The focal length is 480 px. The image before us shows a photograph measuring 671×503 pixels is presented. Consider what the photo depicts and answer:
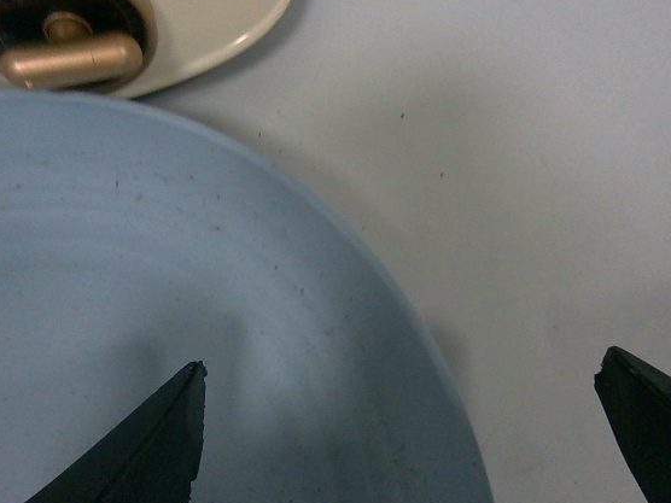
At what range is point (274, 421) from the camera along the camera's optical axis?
11.6 cm

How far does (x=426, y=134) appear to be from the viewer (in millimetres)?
151

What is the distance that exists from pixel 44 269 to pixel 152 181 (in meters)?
0.039

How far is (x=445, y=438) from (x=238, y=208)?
0.237 ft

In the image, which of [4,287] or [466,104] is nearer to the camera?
[4,287]

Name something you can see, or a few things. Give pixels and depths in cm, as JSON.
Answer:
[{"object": "bare table", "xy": [536, 142], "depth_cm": 15.1}, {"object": "blue plate", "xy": [139, 275], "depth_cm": 12.7}]

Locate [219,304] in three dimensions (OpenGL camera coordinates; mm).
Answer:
(-30, -14, -124)

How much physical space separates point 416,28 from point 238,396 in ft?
0.439

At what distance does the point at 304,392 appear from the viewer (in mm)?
117

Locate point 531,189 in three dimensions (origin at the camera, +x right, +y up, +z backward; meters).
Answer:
(0.060, 0.019, -0.146)

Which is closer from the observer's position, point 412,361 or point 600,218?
point 412,361

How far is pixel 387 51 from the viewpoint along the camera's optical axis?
6.41 inches

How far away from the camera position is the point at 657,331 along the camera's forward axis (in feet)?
0.429

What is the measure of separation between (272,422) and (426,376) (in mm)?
40

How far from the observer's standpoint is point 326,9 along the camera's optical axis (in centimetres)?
16.9

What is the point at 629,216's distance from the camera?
0.143m

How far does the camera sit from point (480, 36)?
0.544ft

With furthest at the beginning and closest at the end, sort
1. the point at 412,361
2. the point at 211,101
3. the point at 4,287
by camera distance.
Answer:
1. the point at 211,101
2. the point at 4,287
3. the point at 412,361
